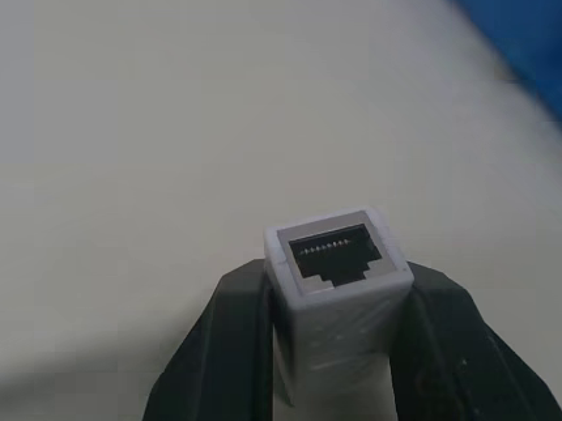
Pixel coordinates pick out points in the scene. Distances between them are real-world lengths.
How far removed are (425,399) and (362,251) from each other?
2.4cm

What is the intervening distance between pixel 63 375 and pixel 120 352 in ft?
0.036

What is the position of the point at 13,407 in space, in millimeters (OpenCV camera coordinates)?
(-48, 35, 90)

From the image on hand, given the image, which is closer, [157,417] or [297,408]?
[157,417]

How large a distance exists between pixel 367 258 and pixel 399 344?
0.051ft

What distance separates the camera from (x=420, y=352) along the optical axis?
73 mm

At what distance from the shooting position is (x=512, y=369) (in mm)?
64

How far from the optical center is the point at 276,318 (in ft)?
0.281

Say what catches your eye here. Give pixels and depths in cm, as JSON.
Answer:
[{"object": "white coupler", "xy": [336, 286], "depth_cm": 7.9}]

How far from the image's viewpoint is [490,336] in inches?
2.70

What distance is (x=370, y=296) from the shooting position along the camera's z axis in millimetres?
78

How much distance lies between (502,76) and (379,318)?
137 millimetres

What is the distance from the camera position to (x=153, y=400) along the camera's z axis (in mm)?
63

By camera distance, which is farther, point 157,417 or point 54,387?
point 54,387

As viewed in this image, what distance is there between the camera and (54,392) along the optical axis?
0.304 feet

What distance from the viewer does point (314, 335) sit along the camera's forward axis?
0.082m

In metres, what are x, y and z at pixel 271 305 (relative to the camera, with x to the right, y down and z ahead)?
(-0.002, 0.016, 0.087)
